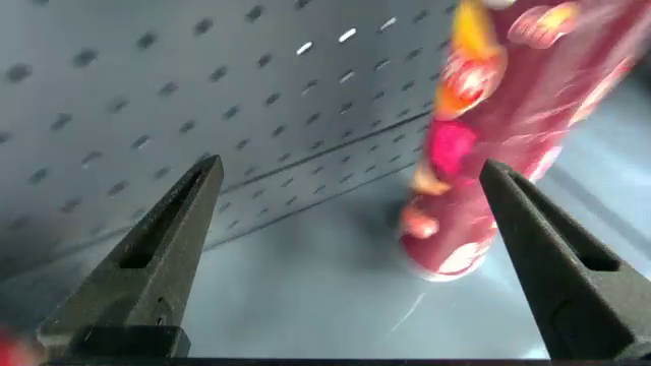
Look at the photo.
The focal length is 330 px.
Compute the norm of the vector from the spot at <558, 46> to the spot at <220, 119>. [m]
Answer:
roughly 0.160 meters
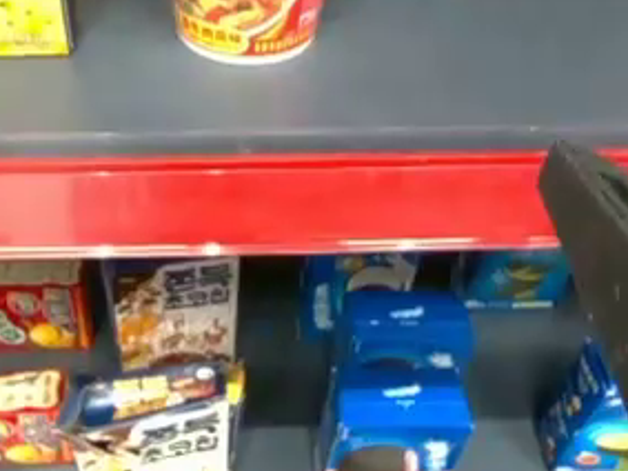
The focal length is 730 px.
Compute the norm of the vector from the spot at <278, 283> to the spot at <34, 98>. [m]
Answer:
roughly 0.486 meters
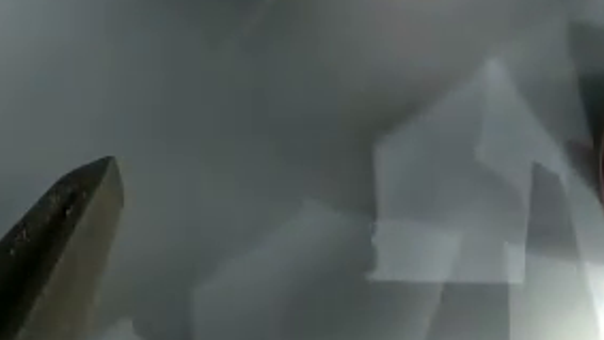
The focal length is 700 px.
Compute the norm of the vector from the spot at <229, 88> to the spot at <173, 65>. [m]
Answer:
roughly 0.018 meters
